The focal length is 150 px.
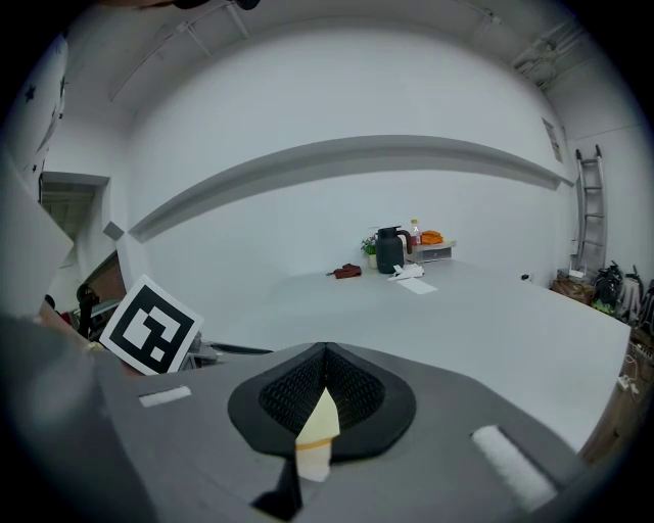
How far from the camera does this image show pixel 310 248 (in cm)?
92.9

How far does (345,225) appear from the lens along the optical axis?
89.4cm

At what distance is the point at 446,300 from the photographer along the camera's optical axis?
0.361 meters

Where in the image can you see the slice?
[317, 433]

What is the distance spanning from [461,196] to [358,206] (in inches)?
28.98

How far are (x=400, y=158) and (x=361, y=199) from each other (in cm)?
37.8

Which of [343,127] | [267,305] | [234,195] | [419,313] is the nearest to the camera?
[419,313]

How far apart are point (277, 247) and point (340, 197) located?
0.493 m

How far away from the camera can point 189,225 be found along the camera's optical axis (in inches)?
37.50

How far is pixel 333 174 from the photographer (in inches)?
33.44

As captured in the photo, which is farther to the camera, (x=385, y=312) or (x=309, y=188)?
(x=309, y=188)

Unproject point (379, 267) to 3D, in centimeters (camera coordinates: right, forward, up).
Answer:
(25.2, 72.4, -2.5)

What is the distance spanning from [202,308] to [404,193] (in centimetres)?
172.9

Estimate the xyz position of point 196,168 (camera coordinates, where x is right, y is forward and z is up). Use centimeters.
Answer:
(-86.5, 74.4, 62.2)

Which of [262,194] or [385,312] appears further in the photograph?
[262,194]

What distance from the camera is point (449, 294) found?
15.27 inches

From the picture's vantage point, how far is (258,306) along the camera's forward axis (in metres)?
0.548

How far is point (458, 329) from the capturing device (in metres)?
0.246
